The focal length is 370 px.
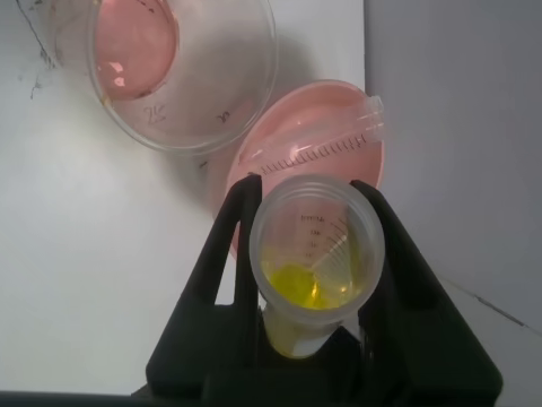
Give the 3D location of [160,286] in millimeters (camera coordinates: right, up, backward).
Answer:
(-93, -70, -309)

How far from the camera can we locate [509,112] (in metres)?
0.26

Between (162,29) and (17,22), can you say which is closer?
(17,22)

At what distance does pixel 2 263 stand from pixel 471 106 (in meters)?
0.35

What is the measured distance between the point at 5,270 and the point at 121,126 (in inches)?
4.63

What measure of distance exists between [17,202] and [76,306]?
92 mm

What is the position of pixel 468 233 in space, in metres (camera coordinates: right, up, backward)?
(0.188, -0.028, -0.347)

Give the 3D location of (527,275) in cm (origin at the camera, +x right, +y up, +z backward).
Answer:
(22.4, -6.2, -31.5)

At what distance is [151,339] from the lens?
12.85 inches

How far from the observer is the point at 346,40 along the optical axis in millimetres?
324

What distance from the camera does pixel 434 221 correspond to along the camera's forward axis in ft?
1.23

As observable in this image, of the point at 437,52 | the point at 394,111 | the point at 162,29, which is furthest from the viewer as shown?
the point at 394,111

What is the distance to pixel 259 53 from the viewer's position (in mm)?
277

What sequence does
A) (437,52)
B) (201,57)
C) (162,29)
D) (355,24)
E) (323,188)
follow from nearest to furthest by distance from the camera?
(323,188) < (162,29) < (201,57) < (437,52) < (355,24)

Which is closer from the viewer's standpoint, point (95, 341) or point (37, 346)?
point (37, 346)

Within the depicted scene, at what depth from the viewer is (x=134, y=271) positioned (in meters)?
0.29

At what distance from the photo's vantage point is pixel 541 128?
0.25m

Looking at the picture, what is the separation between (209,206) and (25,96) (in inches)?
5.78

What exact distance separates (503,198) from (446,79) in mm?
108

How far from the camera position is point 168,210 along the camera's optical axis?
0.28 metres

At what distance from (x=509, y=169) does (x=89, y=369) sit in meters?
0.37

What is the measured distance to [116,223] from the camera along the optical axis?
263 millimetres

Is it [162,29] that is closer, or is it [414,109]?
[162,29]
